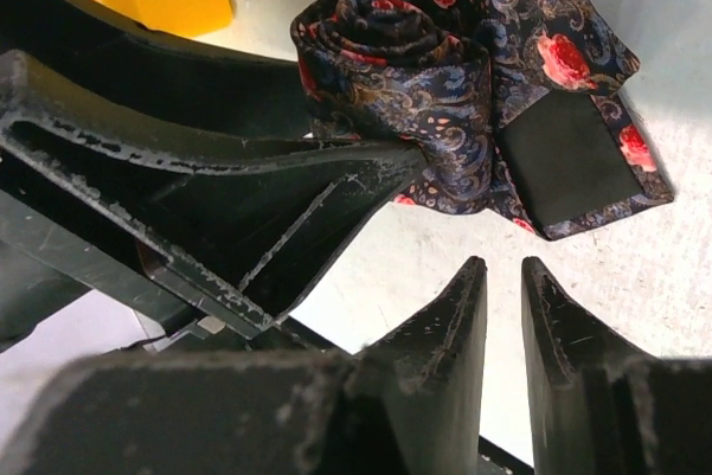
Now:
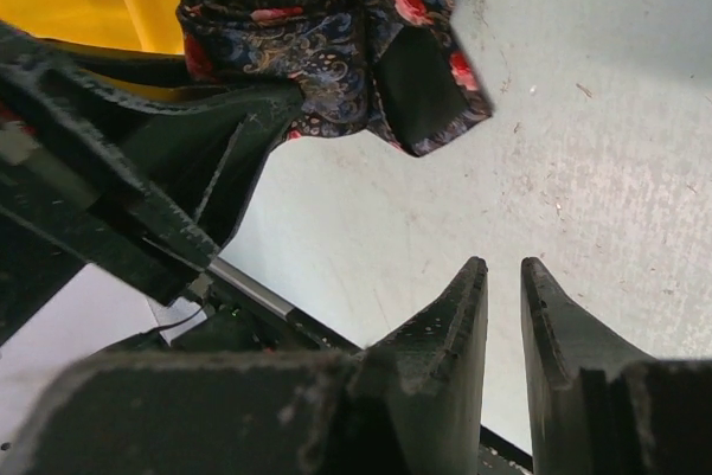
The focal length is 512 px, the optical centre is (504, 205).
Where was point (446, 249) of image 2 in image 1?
hidden
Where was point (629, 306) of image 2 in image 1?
[671, 342]
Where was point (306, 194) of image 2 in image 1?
hidden
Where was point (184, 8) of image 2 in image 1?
moved
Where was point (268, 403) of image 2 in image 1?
on the gripper
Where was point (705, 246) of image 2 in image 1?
out of view
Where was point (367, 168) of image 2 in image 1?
hidden
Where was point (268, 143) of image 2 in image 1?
moved
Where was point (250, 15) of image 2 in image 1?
moved
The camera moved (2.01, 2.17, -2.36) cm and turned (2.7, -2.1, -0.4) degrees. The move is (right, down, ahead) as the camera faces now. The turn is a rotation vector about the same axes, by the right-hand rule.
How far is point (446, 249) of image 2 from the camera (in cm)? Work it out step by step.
Match in image 1: hidden, so can't triangulate
Depth: about 28.2 cm
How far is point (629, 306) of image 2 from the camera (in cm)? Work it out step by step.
Match in image 1: (671, 342)
Lens distortion: small
Corrected for the turn = (671, 342) rotated by (-2.7, 2.1, 0.4) degrees = (693, 371)
Disparity in y = 371 - 306 = 65 px
Pixels from centre = 371 - 205 = 166 px
Depth = (focal length * move down - pixels from centre * move ahead) / disparity = (512 * 2.17 - 166 * (-2.36)) / 65 = (1111.04 - (-391.76)) / 65 = 1502.8 / 65 = 23.1 cm
